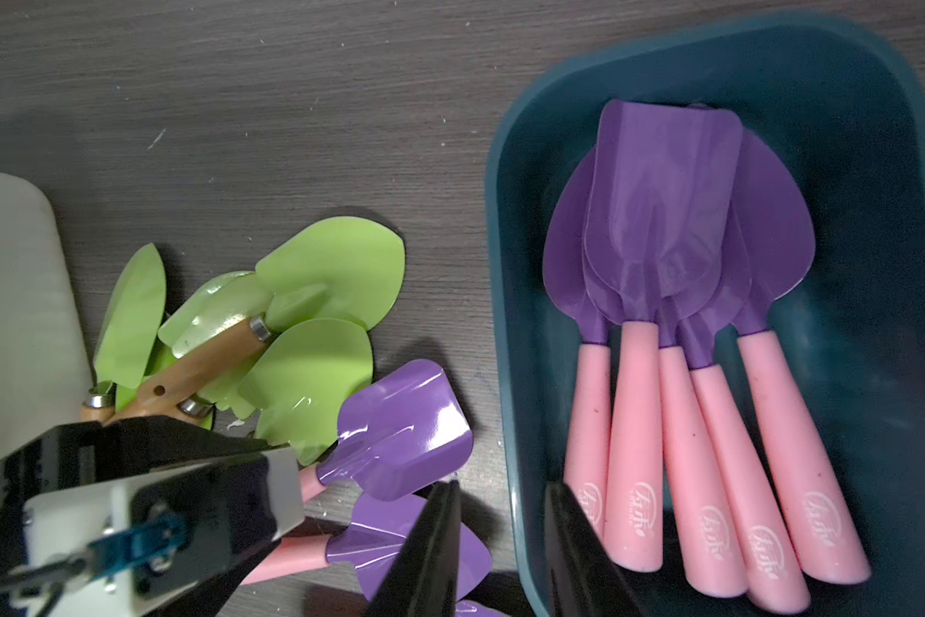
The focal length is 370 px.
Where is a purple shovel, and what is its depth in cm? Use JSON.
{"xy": [768, 200], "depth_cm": 17.5}
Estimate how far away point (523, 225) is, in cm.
19.1
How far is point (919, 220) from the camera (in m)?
0.132
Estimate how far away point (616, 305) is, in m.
0.187
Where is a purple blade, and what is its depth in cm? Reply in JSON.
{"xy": [405, 439], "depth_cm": 22.8}
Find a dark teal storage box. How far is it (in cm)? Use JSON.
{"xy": [812, 78], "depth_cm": 14.8}
